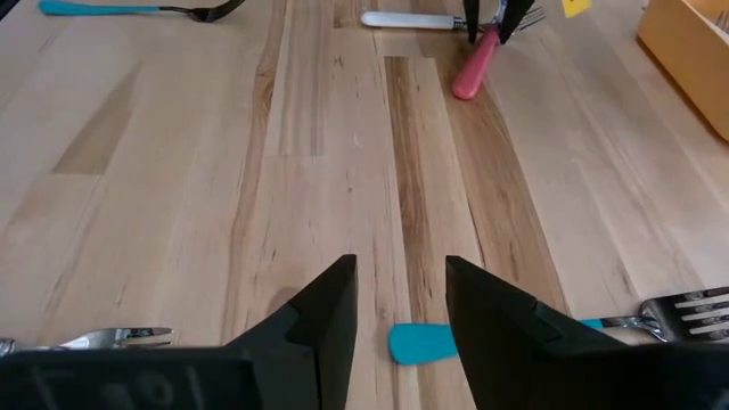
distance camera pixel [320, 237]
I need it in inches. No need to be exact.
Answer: 8 inches
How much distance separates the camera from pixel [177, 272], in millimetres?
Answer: 196 millimetres
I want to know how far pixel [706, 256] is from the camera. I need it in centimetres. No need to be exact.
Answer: 23 centimetres
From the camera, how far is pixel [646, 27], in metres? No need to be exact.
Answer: 0.35 metres
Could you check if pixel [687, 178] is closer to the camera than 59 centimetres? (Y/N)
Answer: Y
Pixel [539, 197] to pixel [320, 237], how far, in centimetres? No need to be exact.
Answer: 15 centimetres
